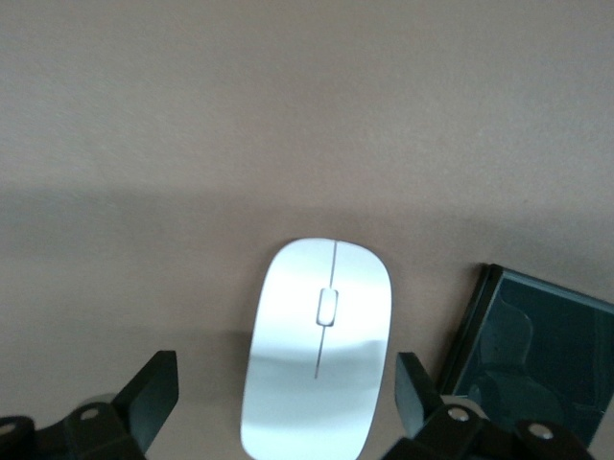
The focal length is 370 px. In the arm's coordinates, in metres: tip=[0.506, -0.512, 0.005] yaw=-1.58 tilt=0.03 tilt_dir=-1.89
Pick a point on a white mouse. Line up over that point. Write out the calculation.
White mouse: pixel (319, 359)
Where the gripper would land: (286, 374)
Offset right in the picture ≈ 0.014 m
Offset up in the picture ≈ 0.015 m
Picture right, in the arm's axes = (cos(yaw), sin(yaw)) = (cos(-1.58), sin(-1.58)) = (-0.009, -1.000)
Picture up, in the arm's axes = (-sin(yaw), cos(yaw)) = (1.000, -0.009)
Move = offset right * picture right + offset up * picture up = 0.014 * (-0.009, -1.000) + 0.015 * (1.000, -0.009) = (0.015, -0.014) m
Goal = tip + move = (0.506, -0.512) + (0.015, -0.014) = (0.521, -0.526) m
Length of the move = sqrt(0.015^2 + (-0.014)^2) = 0.021 m
Lined up already (within 0.02 m)? 0.021 >= 0.02, so no
